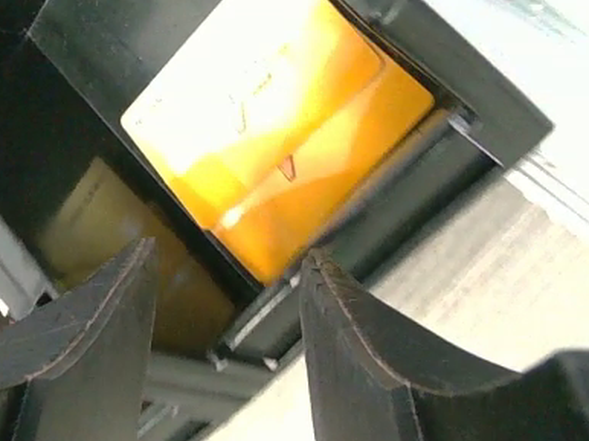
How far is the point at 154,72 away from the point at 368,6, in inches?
4.7 inches.
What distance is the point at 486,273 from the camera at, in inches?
7.6 inches.
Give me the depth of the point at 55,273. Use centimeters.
15.8 centimeters.
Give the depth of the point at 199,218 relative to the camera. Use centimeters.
20.4 centimeters.
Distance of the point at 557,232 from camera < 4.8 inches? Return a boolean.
False
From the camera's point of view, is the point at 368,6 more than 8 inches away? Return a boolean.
False
